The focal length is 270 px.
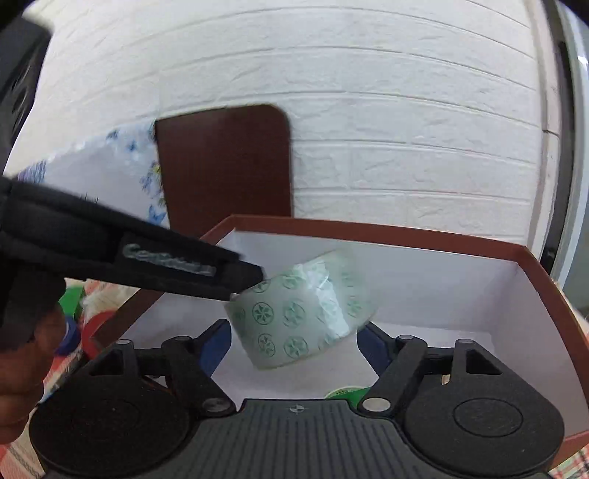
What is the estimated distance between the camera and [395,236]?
0.746 feet

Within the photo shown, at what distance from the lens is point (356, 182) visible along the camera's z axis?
397 mm

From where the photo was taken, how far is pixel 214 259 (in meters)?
0.094

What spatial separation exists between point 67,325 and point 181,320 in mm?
225

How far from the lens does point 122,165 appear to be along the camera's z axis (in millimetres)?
365

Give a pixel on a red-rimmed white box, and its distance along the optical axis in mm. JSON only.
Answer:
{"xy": [460, 280], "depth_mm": 232}

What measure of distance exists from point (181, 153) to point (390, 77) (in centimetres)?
33.2

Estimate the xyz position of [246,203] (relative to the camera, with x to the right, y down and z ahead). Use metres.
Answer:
(-0.076, -0.078, 0.389)

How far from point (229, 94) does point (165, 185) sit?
6.73 inches

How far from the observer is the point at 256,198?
385 mm

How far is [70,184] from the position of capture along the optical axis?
1.224 ft

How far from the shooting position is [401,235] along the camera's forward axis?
226 mm

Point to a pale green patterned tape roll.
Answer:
[300, 313]

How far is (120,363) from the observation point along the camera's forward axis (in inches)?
2.79

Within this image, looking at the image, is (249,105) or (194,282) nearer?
(194,282)

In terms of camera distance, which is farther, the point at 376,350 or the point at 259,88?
the point at 259,88

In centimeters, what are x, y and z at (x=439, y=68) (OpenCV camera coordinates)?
(22.1, -29.5, 30.8)

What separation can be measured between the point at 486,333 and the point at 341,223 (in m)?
0.202

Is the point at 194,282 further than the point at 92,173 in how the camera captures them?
No
